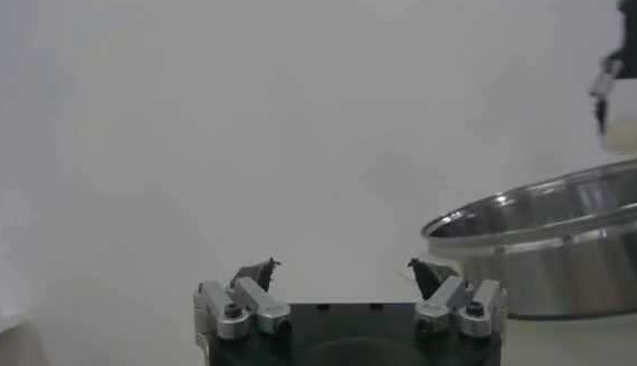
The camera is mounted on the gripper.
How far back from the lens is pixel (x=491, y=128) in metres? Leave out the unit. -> 0.526
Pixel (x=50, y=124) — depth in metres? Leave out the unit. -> 0.578
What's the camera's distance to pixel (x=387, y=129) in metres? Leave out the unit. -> 0.541
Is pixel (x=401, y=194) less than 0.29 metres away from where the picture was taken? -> Nope.
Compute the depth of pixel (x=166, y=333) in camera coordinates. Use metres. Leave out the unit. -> 0.595
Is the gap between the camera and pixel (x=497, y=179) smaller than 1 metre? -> Yep.
